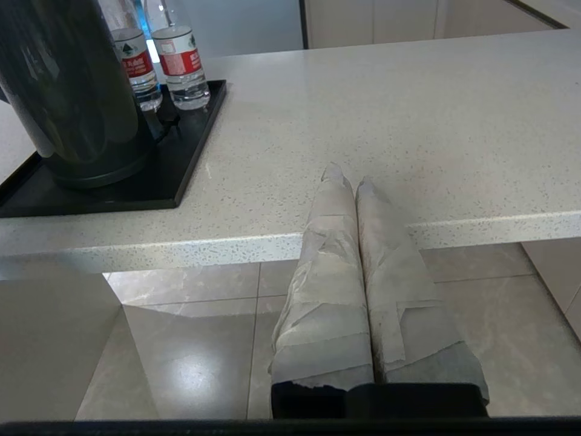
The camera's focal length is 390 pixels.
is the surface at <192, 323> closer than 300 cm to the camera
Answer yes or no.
Yes
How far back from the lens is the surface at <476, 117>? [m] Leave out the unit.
0.560
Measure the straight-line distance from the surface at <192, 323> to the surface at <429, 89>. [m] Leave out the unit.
1.129
